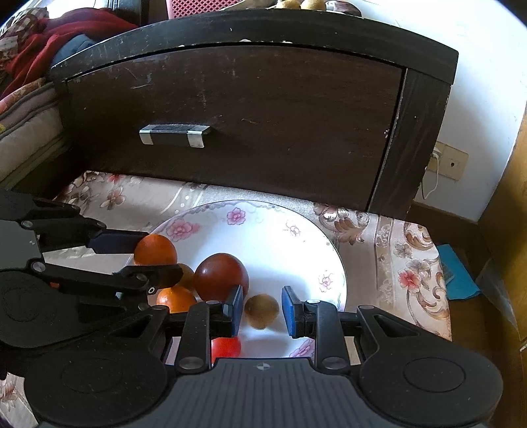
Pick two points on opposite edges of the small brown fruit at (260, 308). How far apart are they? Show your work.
Physical size ~ 2.6 cm
Opposite edges: (255, 295), (268, 326)
Size in the image = sqrt((268 - 255)**2 + (326 - 295)**2) = 34 px
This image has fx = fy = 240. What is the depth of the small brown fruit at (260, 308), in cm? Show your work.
Distance from the camera = focal length * physical size / size in the image = 240 * 2.6 / 34 = 18.4 cm
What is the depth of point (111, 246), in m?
0.15
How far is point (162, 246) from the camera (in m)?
0.17
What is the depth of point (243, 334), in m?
0.18
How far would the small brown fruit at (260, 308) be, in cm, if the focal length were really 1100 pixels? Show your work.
Distance from the camera = focal length * physical size / size in the image = 1100 * 2.6 / 34 = 84.1 cm
